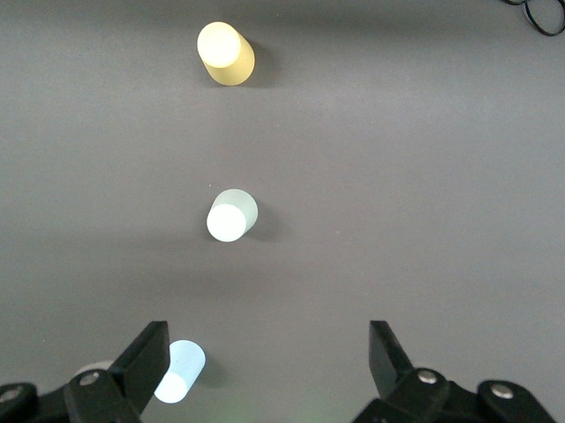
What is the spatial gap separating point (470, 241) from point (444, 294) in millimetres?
104

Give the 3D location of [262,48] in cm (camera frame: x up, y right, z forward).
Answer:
(25.3, -3.4, 52.3)

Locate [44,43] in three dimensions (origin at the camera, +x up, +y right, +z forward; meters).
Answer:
(0.264, -0.374, 0.527)

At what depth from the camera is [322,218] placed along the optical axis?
1.896 ft

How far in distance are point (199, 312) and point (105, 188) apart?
271 millimetres

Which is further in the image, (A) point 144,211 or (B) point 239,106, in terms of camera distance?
(A) point 144,211

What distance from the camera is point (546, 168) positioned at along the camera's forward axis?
0.55 metres

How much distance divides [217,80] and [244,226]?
0.749 ft

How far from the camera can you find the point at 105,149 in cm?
55.9

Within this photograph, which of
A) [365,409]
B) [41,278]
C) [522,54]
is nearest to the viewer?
[365,409]

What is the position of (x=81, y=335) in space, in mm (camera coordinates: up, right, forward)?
(-229, -379, 632)

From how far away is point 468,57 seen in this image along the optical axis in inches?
20.50

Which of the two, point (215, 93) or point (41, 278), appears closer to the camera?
point (215, 93)

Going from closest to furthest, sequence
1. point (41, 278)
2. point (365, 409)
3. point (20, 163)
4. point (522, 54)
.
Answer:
point (365, 409)
point (522, 54)
point (20, 163)
point (41, 278)

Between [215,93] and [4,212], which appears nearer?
[215,93]

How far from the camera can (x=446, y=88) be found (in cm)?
53.1

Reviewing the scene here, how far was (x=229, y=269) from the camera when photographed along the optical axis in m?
0.60

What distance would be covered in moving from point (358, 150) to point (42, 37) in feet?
1.72

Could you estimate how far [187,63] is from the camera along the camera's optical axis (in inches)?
20.85

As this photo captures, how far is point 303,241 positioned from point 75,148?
40.9cm

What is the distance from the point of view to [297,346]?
63.0cm

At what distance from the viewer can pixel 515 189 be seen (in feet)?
1.84
